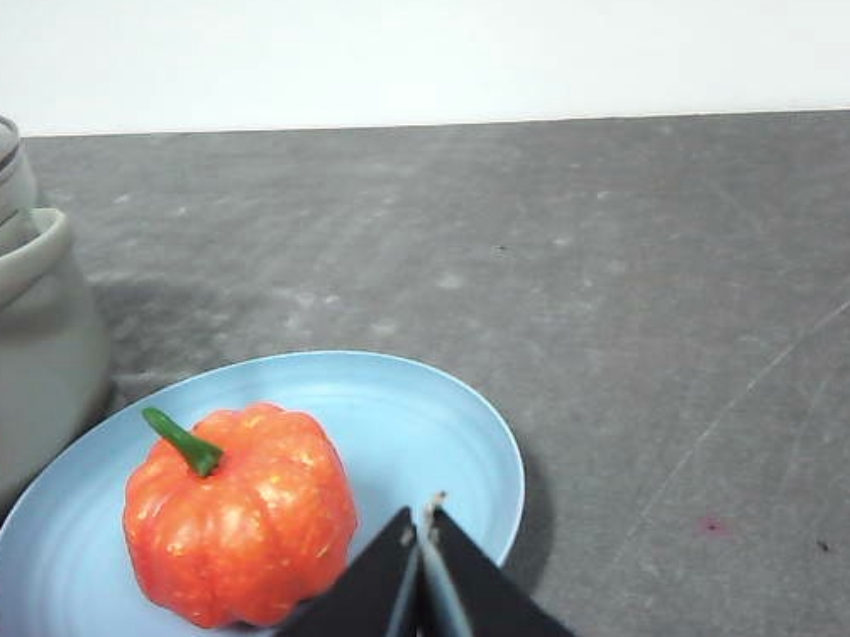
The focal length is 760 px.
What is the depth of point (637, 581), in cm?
26.9
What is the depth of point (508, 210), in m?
0.564
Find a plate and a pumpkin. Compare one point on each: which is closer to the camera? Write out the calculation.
Plate: pixel (425, 434), depth ≈ 34.1 cm
Pumpkin: pixel (241, 510), depth ≈ 24.3 cm
Compare the depths: 24.3 < 34.1
Closer: pumpkin
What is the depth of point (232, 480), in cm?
25.2
